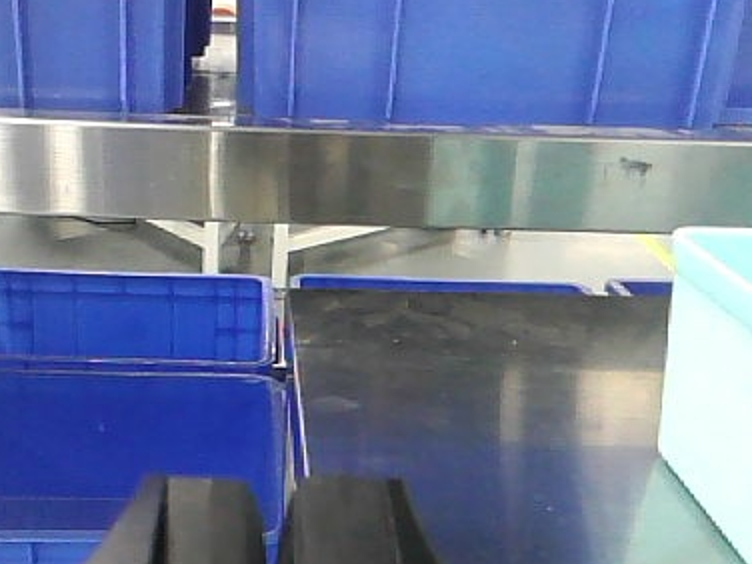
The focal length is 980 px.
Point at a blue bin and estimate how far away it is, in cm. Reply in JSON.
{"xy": [419, 7], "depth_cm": 62.8}
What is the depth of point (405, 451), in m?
0.45
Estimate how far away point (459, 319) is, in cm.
60.0
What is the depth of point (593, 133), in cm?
61.8
